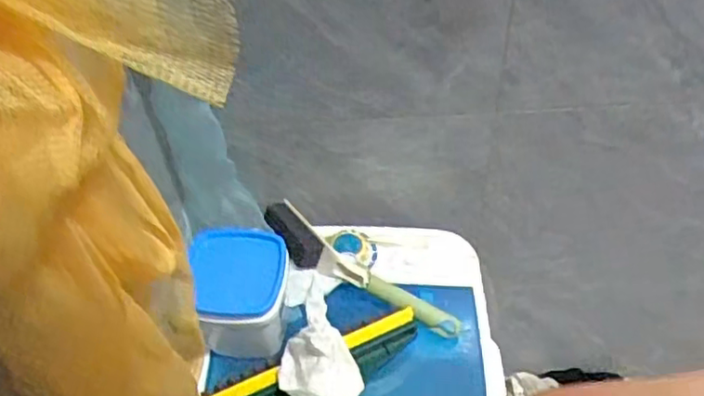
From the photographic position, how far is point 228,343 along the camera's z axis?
0.67 metres

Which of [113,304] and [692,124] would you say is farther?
[692,124]

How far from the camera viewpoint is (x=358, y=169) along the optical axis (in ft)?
2.62

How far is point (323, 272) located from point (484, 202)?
0.24 m

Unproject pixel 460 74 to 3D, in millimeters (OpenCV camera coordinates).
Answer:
(115, -131, 695)

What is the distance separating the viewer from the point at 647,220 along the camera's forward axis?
872 mm

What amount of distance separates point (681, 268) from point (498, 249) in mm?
283

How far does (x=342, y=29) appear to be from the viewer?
669 mm

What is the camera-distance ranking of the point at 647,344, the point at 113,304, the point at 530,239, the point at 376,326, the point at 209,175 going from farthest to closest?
the point at 647,344
the point at 530,239
the point at 209,175
the point at 376,326
the point at 113,304

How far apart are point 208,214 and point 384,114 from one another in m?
0.23

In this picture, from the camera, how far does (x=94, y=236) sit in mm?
278

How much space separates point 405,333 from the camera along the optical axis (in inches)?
25.66

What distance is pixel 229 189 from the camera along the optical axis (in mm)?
719

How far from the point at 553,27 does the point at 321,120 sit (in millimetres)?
263

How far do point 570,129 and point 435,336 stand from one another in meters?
0.29

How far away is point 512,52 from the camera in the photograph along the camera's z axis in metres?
0.67

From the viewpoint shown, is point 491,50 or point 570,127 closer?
point 491,50

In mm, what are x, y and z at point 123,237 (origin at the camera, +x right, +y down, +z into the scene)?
(-104, 18, 296)

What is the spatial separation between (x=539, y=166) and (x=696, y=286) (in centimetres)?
37.6

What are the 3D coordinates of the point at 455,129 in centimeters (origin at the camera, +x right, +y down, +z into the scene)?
(11.9, -7.8, 74.7)

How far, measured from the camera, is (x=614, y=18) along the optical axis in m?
0.65

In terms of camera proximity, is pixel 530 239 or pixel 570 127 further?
pixel 530 239

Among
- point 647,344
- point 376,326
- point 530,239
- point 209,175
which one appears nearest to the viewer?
point 376,326
